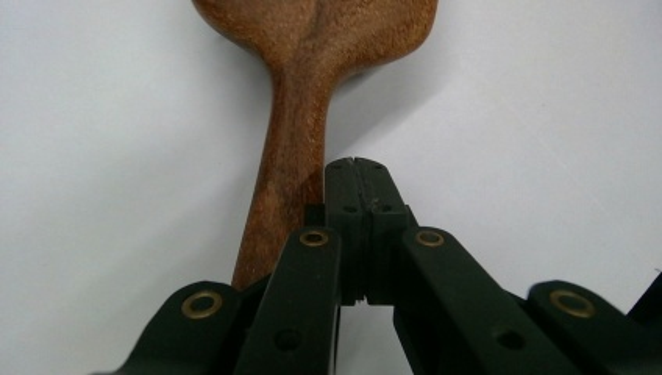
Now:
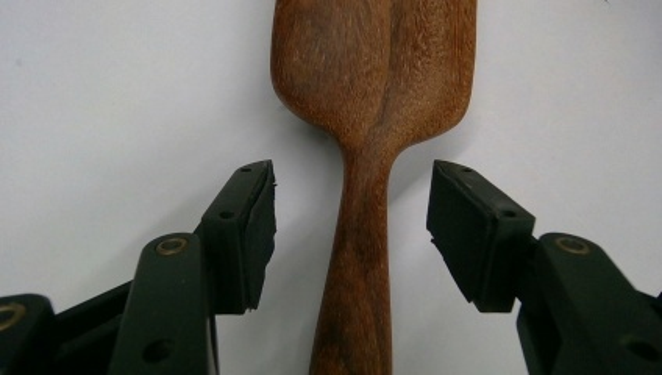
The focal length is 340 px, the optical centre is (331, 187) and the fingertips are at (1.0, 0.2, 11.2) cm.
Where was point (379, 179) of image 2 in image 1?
[311, 105]
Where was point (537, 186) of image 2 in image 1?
[523, 135]
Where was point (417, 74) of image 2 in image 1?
out of view
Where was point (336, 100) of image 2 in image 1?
[259, 6]
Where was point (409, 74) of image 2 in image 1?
out of view
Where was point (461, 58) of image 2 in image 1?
out of view
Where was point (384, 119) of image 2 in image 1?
[319, 30]
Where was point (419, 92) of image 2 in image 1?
[364, 0]
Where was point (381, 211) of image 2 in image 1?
[314, 146]
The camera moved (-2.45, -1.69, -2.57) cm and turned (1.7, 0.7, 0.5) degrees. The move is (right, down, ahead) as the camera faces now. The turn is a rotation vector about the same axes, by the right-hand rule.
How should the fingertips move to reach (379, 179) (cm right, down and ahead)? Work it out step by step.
Match in image 1: (311, 105)
Lens distortion: small
With the camera's turn undone = (311, 105) rotated by (-1.7, -0.7, -0.5) degrees = (306, 116)
Shift in x = 306 - 379 = -73 px
Pixels from centre = 306 - 331 = -25 px
Depth = (focal length * move right - pixels from centre * move ahead) / shift = (340 * (-2.45) - (-25) * (-2.57)) / (-73) = (-833 - 64.25) / (-73) = -897.25 / (-73) = 12.3 cm
Right of the camera = (x - centre x) * depth / focal length = (379 - 331) * 12.3 / 340 = 1.7 cm
Down from the camera = (y - centre y) * depth / focal length = (179 - 187) * 12.3 / 340 = -0.3 cm
Offset = (right, down, depth) - fingertips = (1.7, -0.3, 12.3) - (1.0, 0.2, 11.2) = (0.7, -0.5, 1.1) cm
Would closing now pinch that exact spot? maybe
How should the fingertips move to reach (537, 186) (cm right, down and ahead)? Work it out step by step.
Match in image 1: (523, 135)
Lens distortion: small
With the camera's turn undone = (523, 135) rotated by (-1.7, -0.7, -0.5) degrees = (516, 144)
Shift in y = 144 - 186 = -42 px
Pixels from centre = 144 - 187 = -43 px
Depth = (focal length * move down - pixels from centre * move ahead) / shift = (340 * (-1.69) - (-43) * (-2.57)) / (-42) = (-574.6 - 110.51) / (-42) = -685.11 / (-42) = 16.3 cm
Right of the camera = (x - centre x) * depth / focal length = (537 - 331) * 16.3 / 340 = 9.9 cm
Down from the camera = (y - centre y) * depth / focal length = (186 - 187) * 16.3 / 340 = 0.0 cm
Offset = (right, down, depth) - fingertips = (9.9, 0.0, 16.3) - (1.0, 0.2, 11.2) = (8.9, -0.2, 5.1) cm
Would closing now pinch that exact spot? no
